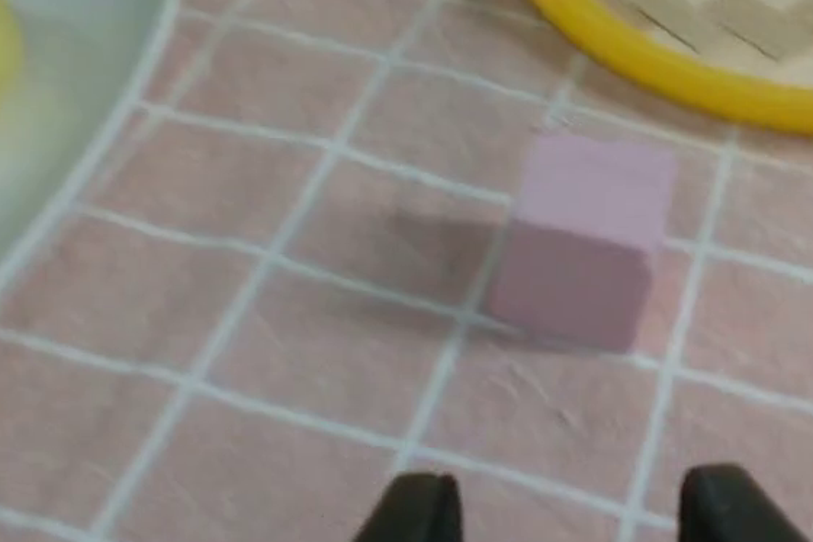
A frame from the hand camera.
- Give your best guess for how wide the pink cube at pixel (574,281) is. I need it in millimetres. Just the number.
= 32
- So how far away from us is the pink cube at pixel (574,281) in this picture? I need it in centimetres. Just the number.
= 28.6
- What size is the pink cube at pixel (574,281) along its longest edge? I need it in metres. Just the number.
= 0.045
